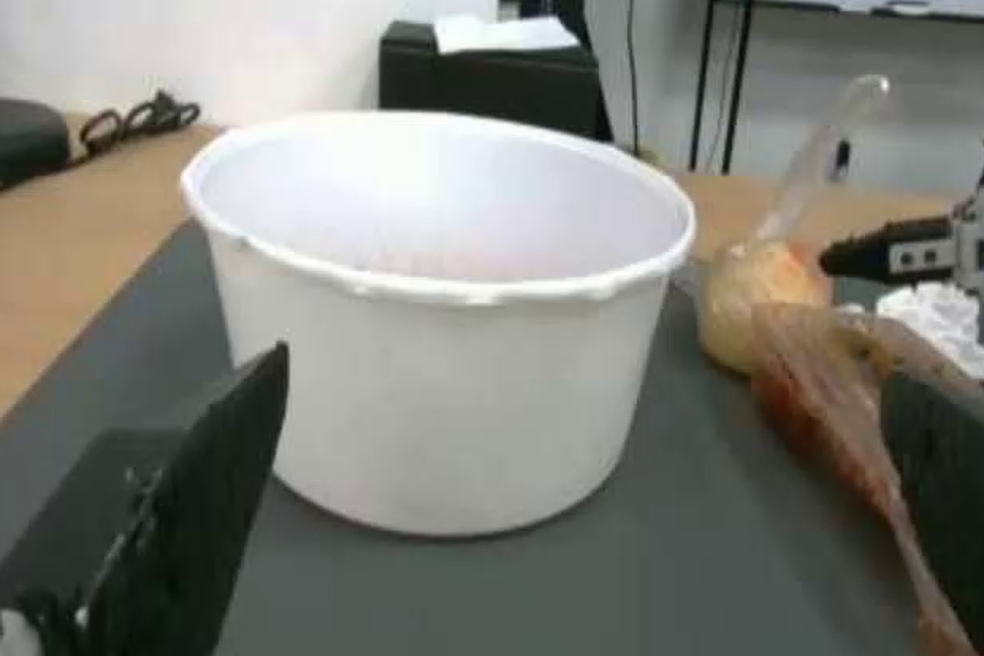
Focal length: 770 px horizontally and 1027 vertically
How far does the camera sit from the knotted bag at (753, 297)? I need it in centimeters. about 44.7 centimeters
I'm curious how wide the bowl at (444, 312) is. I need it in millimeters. about 179 millimeters
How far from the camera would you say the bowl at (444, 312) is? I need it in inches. about 10.6 inches
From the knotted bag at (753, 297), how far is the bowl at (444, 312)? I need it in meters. about 0.241 meters
